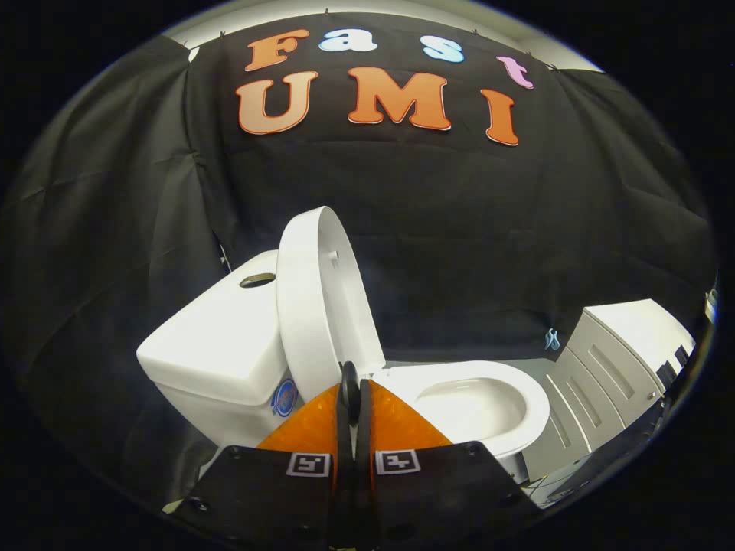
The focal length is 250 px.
Between the spot at pixel (442, 295) and the open bowl seen at (477, 406), the one more in the foreground is the open bowl seen at (477, 406).
The real-world distance between the open bowl seen at (477, 406) and the spot at pixel (423, 241) is approximately seven hundred twenty-three millimetres.
Of the two, the spot at pixel (423, 241) and the spot at pixel (468, 321), the farther is the spot at pixel (468, 321).
The distance from the spot at pixel (445, 260) to the spot at pixel (468, 321) is three hundred ninety-seven millimetres.
Ranking the spot at pixel (164, 280) and the spot at pixel (445, 260) by depth, the farther comes out as the spot at pixel (445, 260).
The z-distance from the camera to the spot at pixel (550, 253) is one thousand five millimetres.
From the viewpoint of this photo, the spot at pixel (507, 343) is one thousand one hundred ninety-five millimetres away.
